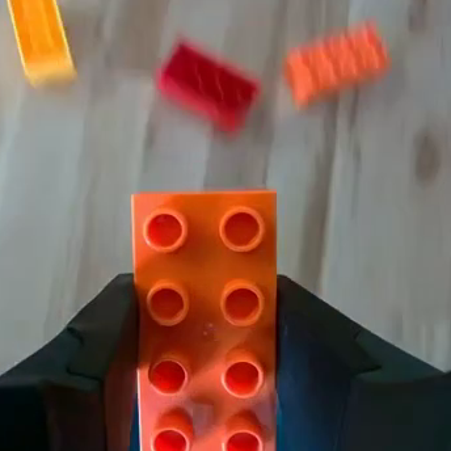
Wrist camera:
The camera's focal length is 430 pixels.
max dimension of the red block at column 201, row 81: 6.2 centimeters
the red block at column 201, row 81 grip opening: 3.4 centimeters
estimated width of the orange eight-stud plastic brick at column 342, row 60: 3.5 centimeters
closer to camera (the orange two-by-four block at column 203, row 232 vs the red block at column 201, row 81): the orange two-by-four block
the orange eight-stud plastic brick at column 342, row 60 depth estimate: 27.9 centimeters
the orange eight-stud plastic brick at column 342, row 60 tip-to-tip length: 6.7 centimeters
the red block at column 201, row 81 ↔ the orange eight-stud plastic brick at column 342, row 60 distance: 9.5 centimeters
